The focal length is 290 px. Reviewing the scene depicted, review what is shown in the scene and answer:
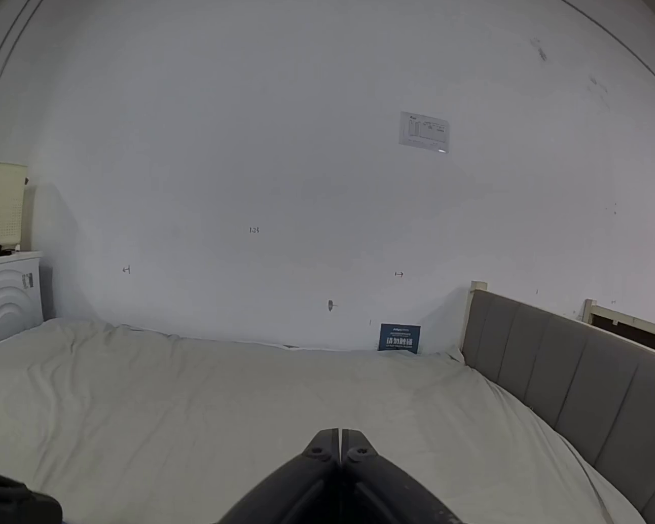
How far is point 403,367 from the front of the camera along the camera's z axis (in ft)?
3.12

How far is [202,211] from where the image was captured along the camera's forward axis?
1.16 m

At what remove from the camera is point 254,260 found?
117.0cm

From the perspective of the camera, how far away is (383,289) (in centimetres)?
117.8

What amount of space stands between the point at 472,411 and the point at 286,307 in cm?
81.0

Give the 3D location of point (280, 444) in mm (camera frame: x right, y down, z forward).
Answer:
(-102, 366, 501)

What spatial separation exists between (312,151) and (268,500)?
1220 mm

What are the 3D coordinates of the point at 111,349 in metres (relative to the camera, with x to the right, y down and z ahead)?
(-0.800, 0.283, 0.834)

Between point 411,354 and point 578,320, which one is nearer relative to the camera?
point 411,354

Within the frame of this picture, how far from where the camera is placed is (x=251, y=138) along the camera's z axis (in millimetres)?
1151

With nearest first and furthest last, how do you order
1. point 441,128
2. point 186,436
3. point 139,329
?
point 186,436 → point 139,329 → point 441,128

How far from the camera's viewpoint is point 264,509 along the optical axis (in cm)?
5.1

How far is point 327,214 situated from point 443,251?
516 mm

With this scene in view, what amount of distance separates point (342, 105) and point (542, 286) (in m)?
1.28

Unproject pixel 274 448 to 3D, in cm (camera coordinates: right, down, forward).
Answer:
(-11.2, 36.7, 48.5)

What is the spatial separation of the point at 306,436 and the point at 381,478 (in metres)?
0.57

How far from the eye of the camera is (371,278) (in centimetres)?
117.7

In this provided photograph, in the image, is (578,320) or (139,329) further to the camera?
(578,320)

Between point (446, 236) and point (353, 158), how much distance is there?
1.693 ft

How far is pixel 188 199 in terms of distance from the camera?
1160 mm

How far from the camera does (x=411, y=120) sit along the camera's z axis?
114.9 cm

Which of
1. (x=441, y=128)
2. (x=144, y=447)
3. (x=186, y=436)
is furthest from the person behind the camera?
(x=441, y=128)
